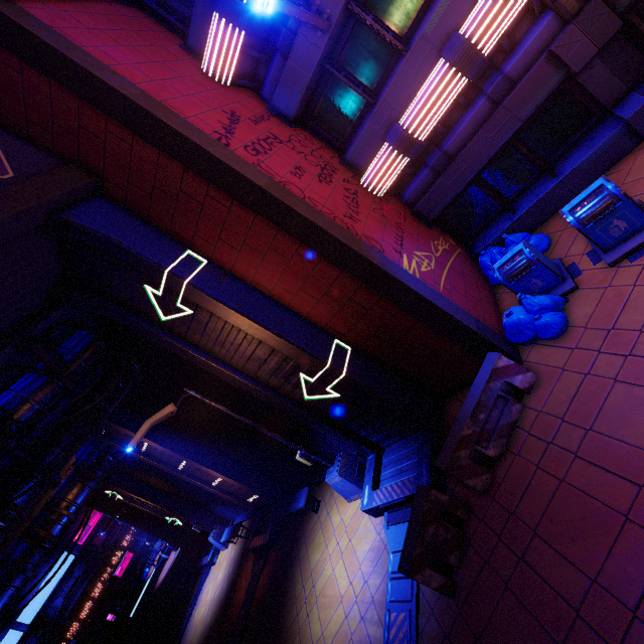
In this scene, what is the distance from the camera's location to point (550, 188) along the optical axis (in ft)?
26.5

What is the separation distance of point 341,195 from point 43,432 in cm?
901

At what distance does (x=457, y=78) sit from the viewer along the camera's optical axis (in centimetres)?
675

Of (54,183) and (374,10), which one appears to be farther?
(374,10)

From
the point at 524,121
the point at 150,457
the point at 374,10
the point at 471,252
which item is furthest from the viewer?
the point at 150,457

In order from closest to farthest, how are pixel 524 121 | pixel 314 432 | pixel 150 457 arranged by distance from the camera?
pixel 524 121, pixel 314 432, pixel 150 457

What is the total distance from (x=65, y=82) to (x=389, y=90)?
6405 mm

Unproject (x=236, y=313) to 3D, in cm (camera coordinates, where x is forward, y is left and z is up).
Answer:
(670, 177, 18)

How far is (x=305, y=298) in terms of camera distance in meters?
7.25

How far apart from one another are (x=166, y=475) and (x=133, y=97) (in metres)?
17.4

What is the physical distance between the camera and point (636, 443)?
4367 millimetres

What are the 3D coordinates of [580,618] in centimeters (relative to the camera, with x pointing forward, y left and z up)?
(393, -315, -362)

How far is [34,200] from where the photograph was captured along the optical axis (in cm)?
540

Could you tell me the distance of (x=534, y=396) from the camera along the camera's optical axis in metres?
6.09

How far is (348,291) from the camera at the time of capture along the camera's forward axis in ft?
22.5

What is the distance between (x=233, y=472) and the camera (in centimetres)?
1312

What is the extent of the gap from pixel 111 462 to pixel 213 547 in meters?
7.90

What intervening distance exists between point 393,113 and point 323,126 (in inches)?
82.8

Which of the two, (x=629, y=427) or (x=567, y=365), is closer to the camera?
(x=629, y=427)

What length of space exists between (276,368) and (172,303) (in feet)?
9.30

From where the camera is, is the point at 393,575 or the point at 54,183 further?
the point at 393,575

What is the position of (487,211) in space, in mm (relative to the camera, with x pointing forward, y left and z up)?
(9438, -4851, 3229)

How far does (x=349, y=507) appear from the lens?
31.1 feet
